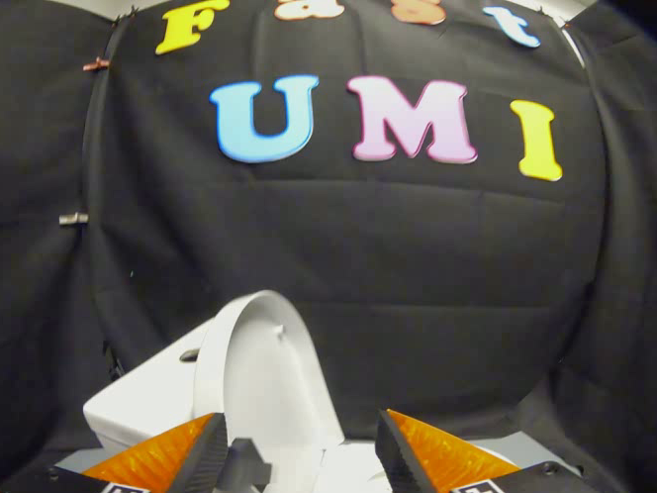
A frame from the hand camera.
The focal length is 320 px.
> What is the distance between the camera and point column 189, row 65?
945 mm
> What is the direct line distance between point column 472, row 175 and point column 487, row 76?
441 mm
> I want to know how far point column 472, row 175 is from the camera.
822 mm
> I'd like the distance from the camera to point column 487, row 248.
822 mm
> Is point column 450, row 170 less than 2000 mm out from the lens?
yes
